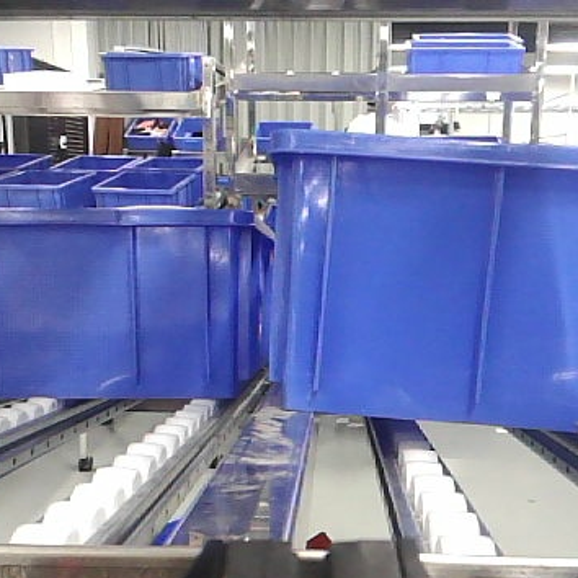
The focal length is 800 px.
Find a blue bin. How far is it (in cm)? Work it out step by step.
Location: (508, 284)
Edges: (548, 428), (564, 148)
Span in the image = √((564 - 548)² + (428 - 148)²) = 280 px
True span ≈ 17.2 cm
Depth = focal length × true span / span in the image = 800 × 17.2 / 280 = 49.1 cm
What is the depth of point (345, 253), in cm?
49.0
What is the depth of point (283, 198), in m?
0.493
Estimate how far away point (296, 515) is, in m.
0.365
